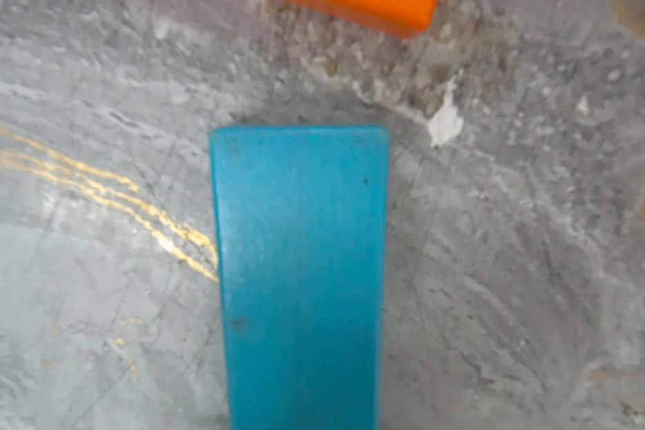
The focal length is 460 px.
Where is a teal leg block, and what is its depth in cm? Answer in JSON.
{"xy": [299, 181], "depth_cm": 7.6}
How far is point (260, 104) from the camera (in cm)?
8.7
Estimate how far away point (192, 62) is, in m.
0.086
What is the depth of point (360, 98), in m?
0.086
